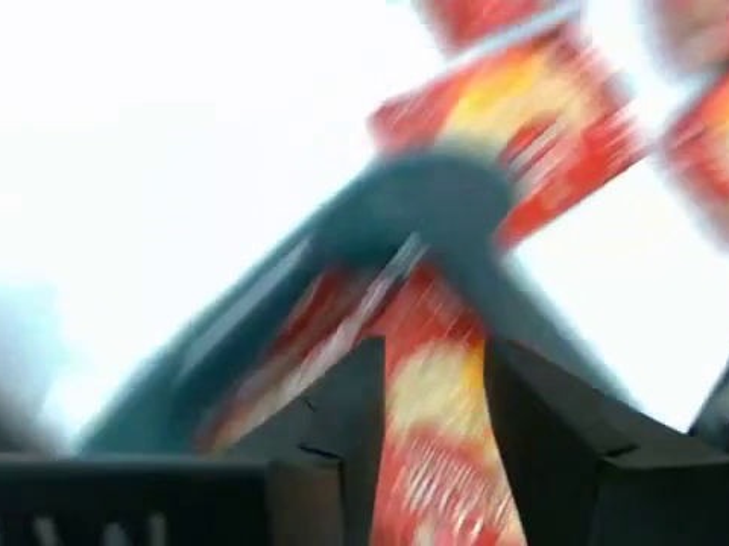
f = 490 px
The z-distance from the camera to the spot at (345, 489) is 6.1 cm.
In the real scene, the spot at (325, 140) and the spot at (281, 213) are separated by 4.9 cm, point to point.
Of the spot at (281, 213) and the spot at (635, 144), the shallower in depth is the spot at (281, 213).
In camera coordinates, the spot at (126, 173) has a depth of 24.5 cm.
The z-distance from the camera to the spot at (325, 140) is 27.6 cm.
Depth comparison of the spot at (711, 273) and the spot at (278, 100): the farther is the spot at (711, 273).
